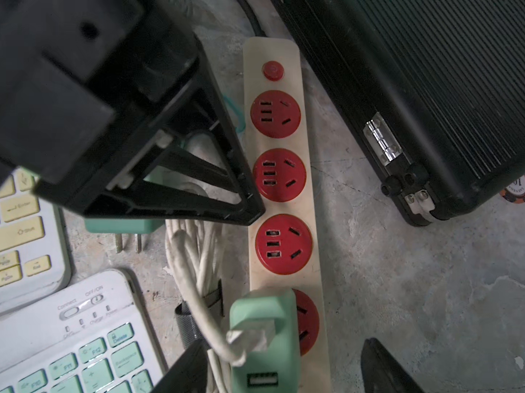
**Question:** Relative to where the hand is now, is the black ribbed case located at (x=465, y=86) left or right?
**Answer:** Right

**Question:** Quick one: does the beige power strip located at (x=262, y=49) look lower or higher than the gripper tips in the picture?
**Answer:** Higher

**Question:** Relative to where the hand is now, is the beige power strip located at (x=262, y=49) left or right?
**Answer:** Left

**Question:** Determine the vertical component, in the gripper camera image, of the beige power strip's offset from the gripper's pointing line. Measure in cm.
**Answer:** Up 11.1 cm

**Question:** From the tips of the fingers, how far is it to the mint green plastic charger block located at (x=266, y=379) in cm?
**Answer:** 1.0 cm

